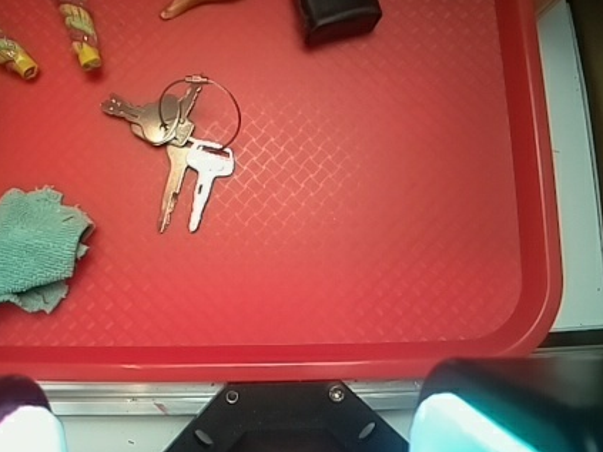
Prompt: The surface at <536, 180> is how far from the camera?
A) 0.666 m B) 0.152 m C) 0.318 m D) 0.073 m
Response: C

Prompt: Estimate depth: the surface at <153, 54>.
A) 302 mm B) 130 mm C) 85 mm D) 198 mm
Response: A

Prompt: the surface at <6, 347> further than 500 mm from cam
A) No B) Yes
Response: A

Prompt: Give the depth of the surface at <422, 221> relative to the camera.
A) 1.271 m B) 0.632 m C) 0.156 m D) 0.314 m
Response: D

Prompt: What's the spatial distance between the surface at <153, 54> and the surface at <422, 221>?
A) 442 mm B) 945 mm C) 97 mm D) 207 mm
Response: D

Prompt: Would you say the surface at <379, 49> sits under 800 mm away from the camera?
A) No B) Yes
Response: B

